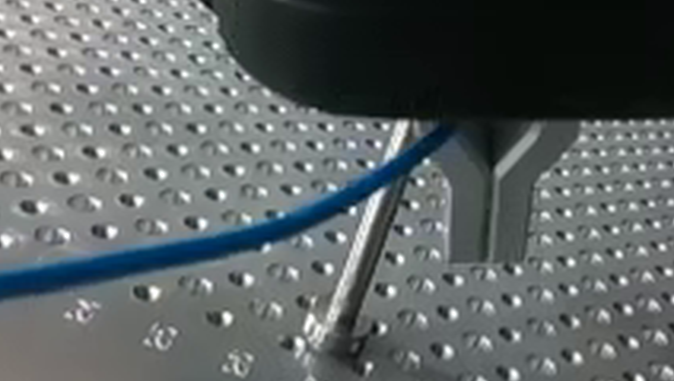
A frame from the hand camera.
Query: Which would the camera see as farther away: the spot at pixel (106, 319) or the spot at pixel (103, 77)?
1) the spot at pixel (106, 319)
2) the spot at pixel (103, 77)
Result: 2
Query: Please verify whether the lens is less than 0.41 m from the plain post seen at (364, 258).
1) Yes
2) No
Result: 1
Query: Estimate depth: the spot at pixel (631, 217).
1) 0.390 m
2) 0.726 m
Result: 1
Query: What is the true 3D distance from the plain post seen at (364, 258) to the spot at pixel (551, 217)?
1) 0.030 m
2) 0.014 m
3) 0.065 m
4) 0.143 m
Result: 4
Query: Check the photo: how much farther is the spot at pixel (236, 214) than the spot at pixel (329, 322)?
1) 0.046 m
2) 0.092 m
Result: 1
